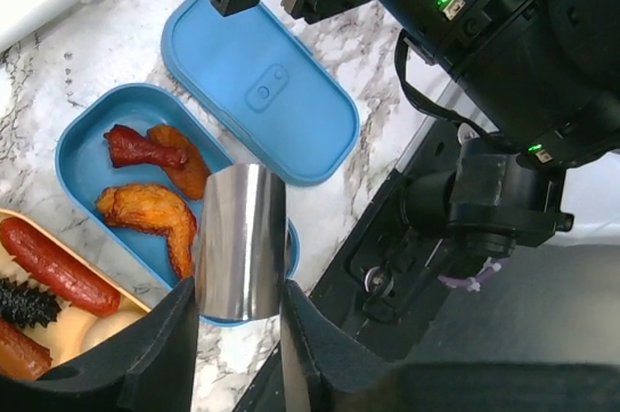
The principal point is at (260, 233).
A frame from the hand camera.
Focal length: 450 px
position of the red sausage wrt camera, x right, y down, z forward, units millimeters?
(-144, 20, 300)
Locate the blue lid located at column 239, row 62 in 3D relative to the camera. Output x, y, z in millimeters, where the axes are x right, y down, z forward.
(-17, -142, 370)
